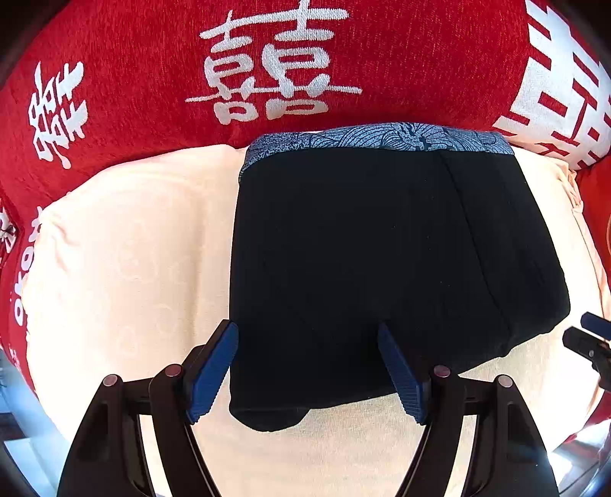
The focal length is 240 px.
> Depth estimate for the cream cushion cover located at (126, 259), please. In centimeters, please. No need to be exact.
22 centimeters, roughly.
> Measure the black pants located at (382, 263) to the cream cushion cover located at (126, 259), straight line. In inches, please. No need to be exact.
Around 11 inches.
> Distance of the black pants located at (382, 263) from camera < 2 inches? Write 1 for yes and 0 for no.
0
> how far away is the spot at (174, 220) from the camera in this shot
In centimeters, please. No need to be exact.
24 centimeters, roughly.
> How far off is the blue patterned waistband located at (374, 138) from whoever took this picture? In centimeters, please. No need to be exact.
Around 16 centimeters.
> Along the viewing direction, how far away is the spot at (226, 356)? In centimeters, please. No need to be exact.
Close to 10 centimeters.
